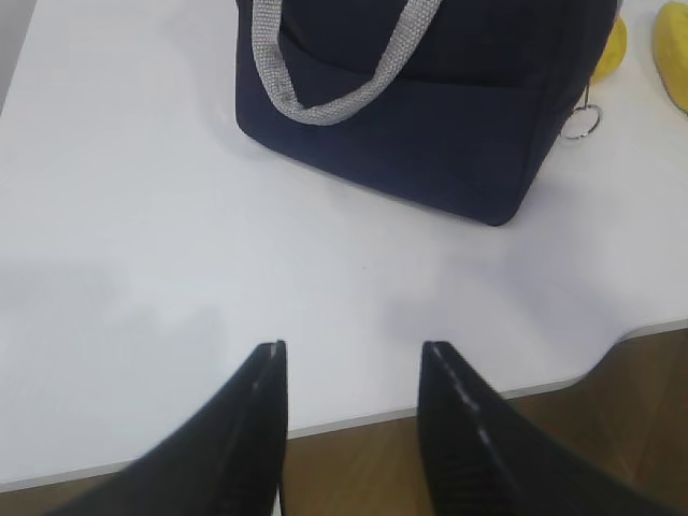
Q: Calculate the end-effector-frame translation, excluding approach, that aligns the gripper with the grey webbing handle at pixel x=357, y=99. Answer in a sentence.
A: Move the gripper 0.3 cm to the right and 4.5 cm up.
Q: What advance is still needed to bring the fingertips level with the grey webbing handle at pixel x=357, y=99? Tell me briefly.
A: 18.6 cm along the approach axis.
